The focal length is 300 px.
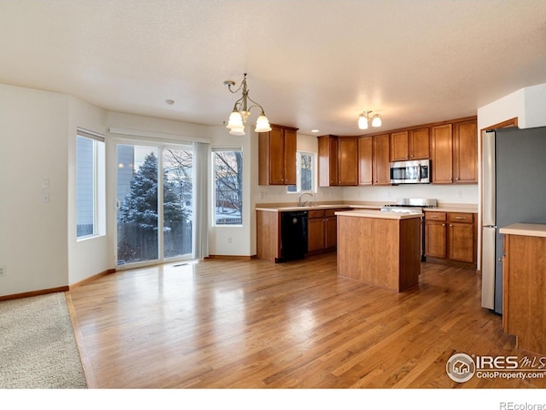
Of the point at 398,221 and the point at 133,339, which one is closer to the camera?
the point at 133,339

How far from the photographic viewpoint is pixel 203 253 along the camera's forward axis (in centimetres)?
531

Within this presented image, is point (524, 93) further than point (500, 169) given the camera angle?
Yes

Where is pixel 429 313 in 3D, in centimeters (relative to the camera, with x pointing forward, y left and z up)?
(296, -154, -107)

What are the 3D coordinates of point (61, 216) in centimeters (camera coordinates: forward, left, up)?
(366, 266, -14)

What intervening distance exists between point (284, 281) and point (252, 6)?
315cm

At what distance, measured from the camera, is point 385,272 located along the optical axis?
3708 millimetres

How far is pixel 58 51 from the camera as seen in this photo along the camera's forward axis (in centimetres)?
252

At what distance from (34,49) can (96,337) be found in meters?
2.51

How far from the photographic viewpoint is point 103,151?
434cm

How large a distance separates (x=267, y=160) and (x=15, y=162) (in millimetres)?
3553

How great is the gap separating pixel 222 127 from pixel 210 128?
0.23 m

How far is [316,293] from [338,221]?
4.00ft

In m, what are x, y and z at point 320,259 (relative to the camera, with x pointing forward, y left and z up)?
(5.47, -0.88, -1.00)

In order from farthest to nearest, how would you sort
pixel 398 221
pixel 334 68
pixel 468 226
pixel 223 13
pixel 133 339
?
pixel 468 226, pixel 398 221, pixel 334 68, pixel 133 339, pixel 223 13

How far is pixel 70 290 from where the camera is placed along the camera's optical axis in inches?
146

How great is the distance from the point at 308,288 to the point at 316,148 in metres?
3.72

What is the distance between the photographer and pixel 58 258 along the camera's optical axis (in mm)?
3647

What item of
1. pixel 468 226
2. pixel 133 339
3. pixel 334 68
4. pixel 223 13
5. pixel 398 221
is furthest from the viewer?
pixel 468 226

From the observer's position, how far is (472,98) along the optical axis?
3.94m

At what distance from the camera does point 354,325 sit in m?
2.68

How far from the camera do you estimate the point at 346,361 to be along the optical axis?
211 cm

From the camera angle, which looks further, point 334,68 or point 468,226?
point 468,226
